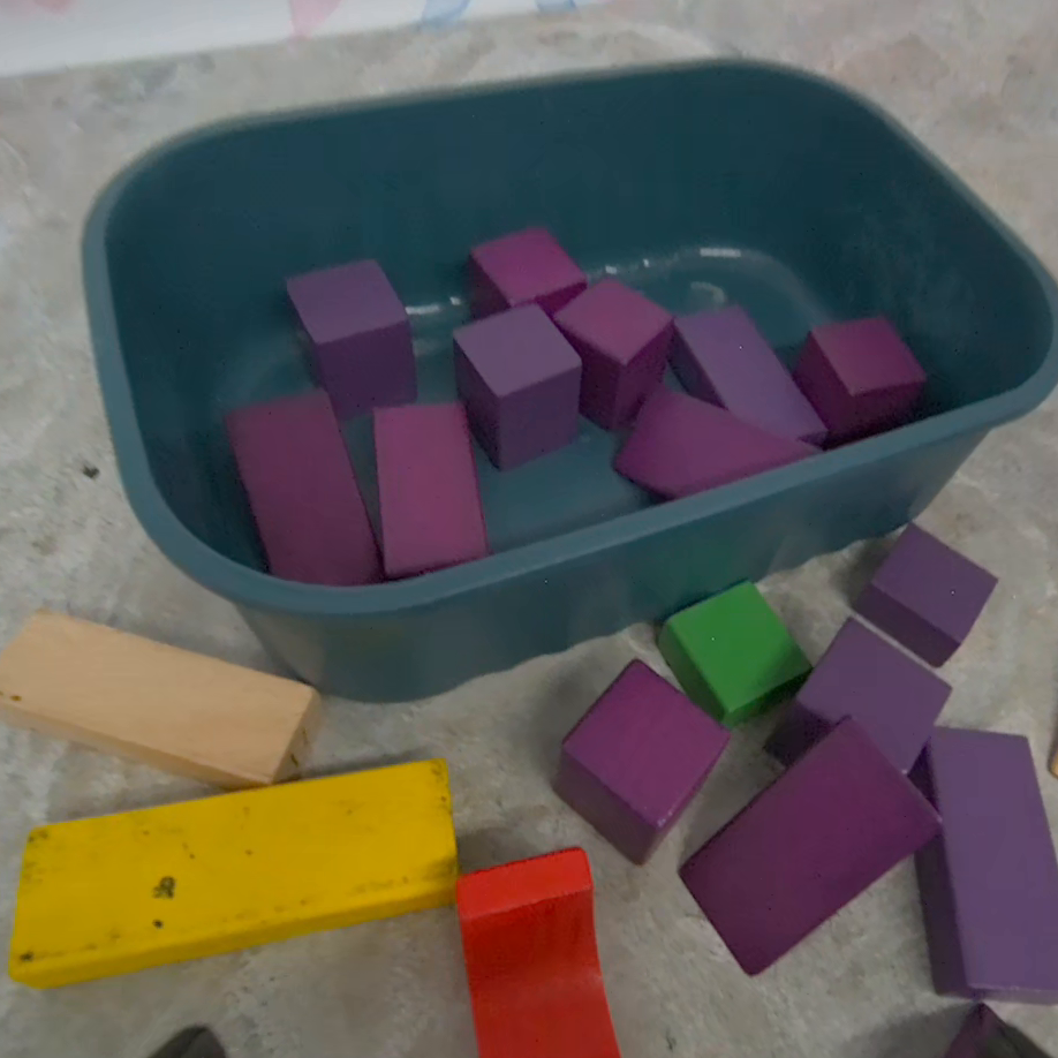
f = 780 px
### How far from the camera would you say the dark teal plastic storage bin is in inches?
about 11.3 inches

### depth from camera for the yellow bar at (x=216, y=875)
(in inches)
about 6.5 inches

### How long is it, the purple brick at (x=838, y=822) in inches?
about 2.2 inches

